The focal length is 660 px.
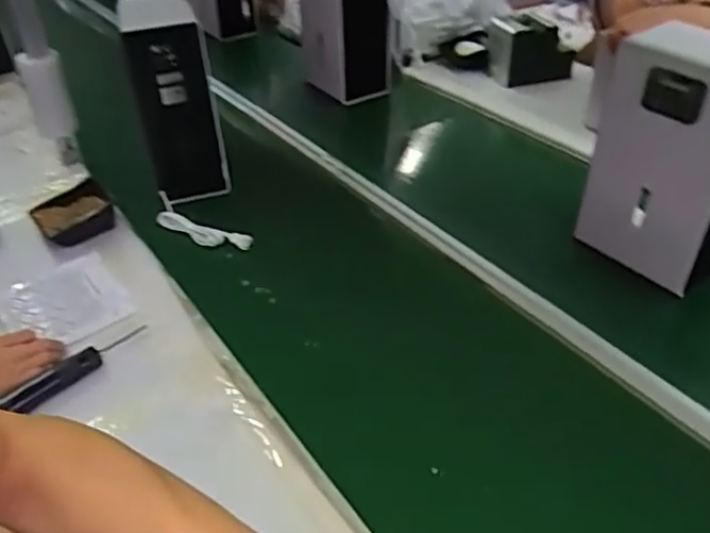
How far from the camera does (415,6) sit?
5.679 feet

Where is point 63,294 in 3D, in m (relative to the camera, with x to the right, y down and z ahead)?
(-0.486, 0.046, 1.081)

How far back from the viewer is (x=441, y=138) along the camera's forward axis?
5.818ft

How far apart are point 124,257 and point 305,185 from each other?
463 millimetres

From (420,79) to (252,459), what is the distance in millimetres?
1304

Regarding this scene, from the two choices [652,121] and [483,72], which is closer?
[652,121]

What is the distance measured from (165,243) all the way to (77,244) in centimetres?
15.9

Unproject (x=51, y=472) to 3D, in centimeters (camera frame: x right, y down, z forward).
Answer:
(-19.0, 12.9, 40.5)

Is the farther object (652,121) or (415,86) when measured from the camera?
(415,86)

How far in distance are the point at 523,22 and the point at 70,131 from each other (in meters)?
1.138

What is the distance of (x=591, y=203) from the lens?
1.141 metres

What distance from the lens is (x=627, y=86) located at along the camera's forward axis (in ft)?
3.164

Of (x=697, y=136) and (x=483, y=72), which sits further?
(x=483, y=72)

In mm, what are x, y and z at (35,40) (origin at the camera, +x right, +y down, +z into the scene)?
(-634, -447, 1290)

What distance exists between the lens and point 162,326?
0.995m

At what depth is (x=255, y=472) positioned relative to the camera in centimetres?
79.9

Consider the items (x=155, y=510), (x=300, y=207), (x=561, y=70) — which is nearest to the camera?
(x=155, y=510)

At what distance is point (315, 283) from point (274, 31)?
1.407 metres

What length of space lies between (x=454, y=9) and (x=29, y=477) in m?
1.728

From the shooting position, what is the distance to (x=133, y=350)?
96.7 cm

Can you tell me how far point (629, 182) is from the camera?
42.67 inches

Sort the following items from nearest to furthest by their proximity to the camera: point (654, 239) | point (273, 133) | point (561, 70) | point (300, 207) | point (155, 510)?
1. point (155, 510)
2. point (654, 239)
3. point (300, 207)
4. point (273, 133)
5. point (561, 70)

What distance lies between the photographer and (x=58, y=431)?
41.5 centimetres
